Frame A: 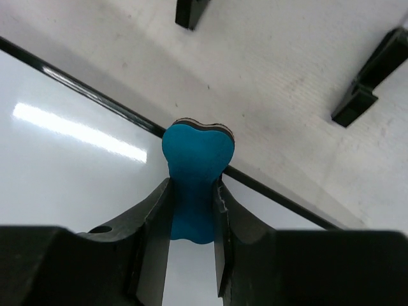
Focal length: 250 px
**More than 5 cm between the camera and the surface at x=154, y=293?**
Yes.

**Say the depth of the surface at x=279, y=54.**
20.4 cm.

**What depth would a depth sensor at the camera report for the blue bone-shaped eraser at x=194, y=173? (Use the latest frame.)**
13.4 cm.

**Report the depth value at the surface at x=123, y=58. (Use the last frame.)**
24.3 cm.

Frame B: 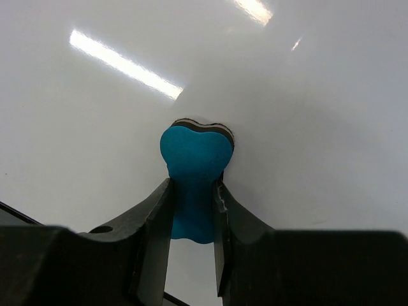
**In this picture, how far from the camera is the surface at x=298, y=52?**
13.2 cm.

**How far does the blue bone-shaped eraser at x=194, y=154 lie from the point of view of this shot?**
12.9 cm.

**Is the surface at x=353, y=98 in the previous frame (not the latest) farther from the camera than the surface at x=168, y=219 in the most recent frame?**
Yes.

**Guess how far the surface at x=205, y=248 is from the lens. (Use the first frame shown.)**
25.8 cm.

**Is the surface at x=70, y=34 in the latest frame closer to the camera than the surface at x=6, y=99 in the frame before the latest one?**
Yes.

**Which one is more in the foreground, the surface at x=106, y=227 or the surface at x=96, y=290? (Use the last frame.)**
The surface at x=96, y=290.

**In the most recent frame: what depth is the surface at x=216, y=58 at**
13.7 cm.

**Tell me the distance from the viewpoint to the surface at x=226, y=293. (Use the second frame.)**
7.2 cm.

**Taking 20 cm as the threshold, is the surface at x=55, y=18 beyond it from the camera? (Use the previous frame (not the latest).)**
Yes.

